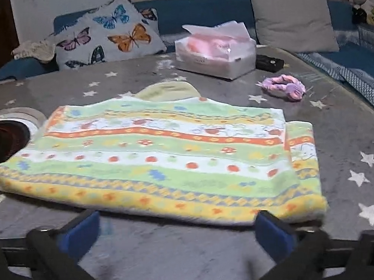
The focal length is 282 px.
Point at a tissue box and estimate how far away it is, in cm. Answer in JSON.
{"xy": [214, 55], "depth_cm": 44.5}
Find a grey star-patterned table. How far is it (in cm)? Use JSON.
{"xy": [366, 126], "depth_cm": 30.4}
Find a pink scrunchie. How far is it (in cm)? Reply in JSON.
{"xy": [284, 85], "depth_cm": 37.4}
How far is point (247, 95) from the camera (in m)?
0.398
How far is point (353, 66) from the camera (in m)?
1.413
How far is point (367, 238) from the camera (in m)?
0.075
